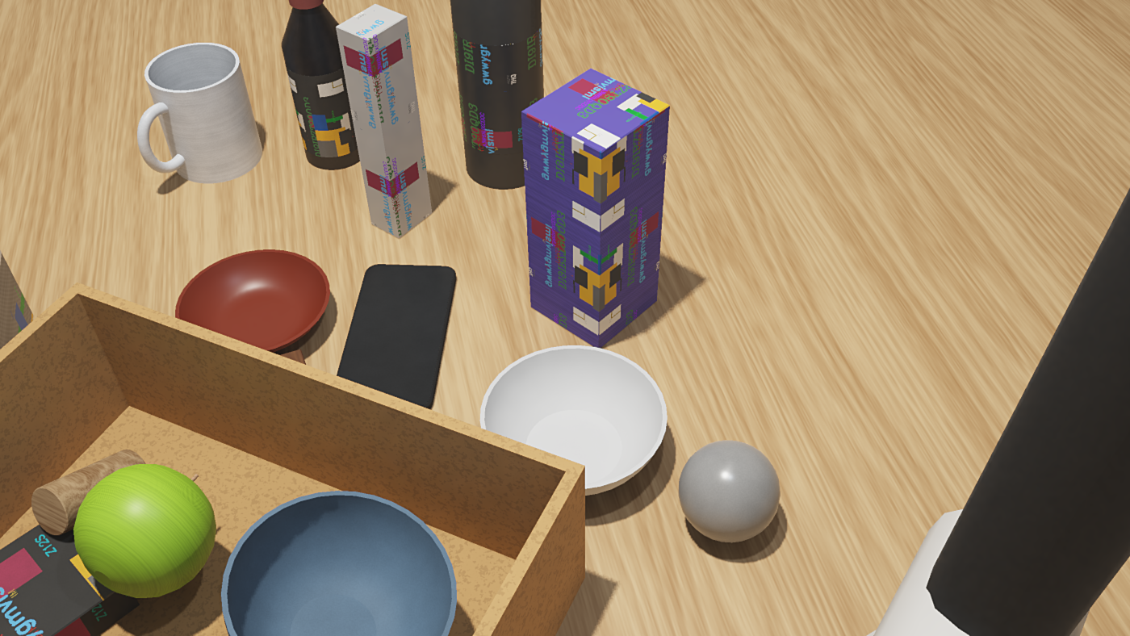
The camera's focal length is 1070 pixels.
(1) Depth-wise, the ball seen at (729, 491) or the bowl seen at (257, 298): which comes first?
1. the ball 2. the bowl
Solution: 1
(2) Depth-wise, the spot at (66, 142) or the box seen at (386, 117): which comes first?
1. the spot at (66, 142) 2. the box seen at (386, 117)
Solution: 2
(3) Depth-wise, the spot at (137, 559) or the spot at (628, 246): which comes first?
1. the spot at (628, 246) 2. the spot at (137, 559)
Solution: 2
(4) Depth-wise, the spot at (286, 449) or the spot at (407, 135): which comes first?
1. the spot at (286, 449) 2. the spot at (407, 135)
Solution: 1
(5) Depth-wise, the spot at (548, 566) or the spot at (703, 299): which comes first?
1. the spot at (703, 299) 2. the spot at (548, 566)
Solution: 2
